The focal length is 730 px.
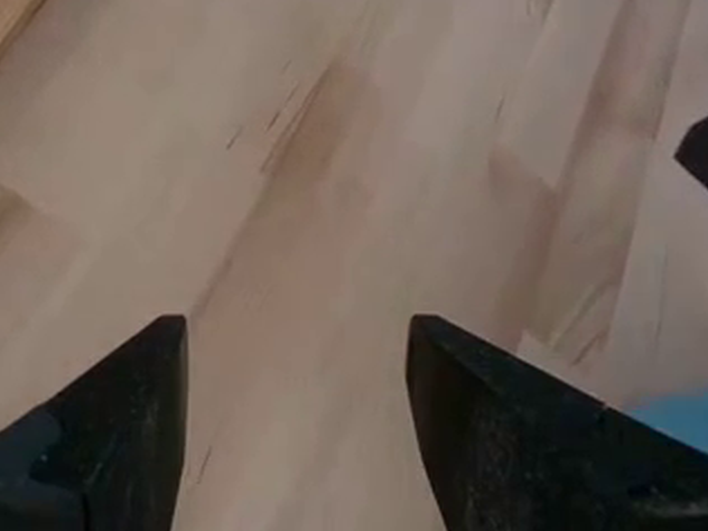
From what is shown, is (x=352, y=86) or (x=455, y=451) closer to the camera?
(x=455, y=451)

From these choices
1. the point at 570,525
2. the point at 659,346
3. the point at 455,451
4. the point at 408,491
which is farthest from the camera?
the point at 659,346

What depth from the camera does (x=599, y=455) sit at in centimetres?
7.0

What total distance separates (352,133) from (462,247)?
0.073 m

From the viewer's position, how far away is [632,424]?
78mm

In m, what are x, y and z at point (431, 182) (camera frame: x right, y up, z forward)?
(0.034, 0.039, 0.345)

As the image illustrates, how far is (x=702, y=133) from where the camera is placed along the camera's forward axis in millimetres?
271

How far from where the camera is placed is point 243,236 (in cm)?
28.7

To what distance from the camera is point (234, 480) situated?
263 millimetres

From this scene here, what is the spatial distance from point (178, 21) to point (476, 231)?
16.6 cm

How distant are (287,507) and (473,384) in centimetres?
20.3

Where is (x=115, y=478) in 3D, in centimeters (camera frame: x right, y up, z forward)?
(-2.1, -1.9, 6.3)

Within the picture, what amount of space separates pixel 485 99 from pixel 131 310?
0.702ft

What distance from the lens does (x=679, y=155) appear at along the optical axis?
277 millimetres

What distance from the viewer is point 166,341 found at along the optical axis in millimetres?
93

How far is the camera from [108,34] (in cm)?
27.7

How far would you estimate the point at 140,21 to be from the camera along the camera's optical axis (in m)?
0.286

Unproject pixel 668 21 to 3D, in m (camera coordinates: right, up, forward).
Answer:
(0.194, 0.153, 0.479)

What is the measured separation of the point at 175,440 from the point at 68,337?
168mm

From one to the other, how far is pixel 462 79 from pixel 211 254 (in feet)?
0.555

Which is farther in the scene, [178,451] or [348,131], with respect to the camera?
[348,131]

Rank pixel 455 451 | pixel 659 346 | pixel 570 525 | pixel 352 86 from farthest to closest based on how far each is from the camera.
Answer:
pixel 659 346 > pixel 352 86 > pixel 455 451 > pixel 570 525

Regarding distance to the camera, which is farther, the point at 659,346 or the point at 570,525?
the point at 659,346
